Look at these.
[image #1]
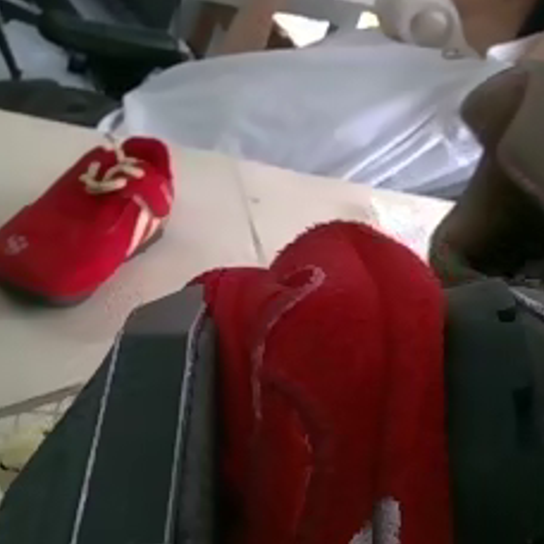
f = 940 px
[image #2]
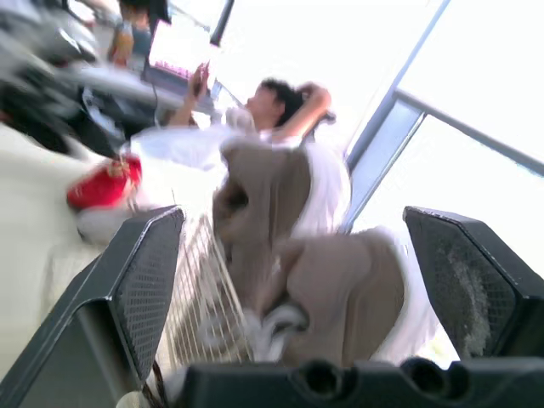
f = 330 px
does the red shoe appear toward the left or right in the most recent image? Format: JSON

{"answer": "left"}

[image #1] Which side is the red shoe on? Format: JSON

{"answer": "left"}

